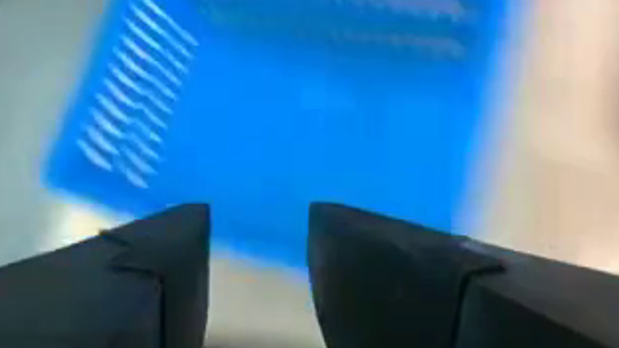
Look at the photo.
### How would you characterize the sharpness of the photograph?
Noticeably blurred, particularly beyond the gripper.

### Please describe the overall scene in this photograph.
A bright blue, basket-like object with rows of slots along its sides occupies much of the view, resting against a pale background. Two dark gripper fingers extend into the frame from the lower left and lower right. No other objects can be clearly identified.

### Along the viewing direction, how far away is the spot at pixel (x=72, y=10)? Tell me briefly.
The spot at pixel (x=72, y=10) sits about 1413mm away.

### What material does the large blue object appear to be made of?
It appears to be plastic.

